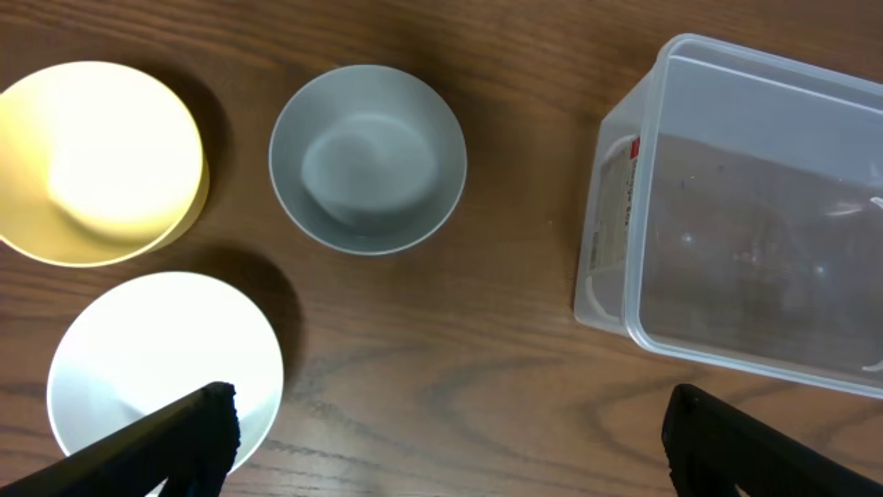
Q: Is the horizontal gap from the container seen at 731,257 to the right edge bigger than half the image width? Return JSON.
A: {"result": "no"}
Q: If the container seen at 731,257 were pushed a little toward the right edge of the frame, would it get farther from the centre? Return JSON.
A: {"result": "yes"}
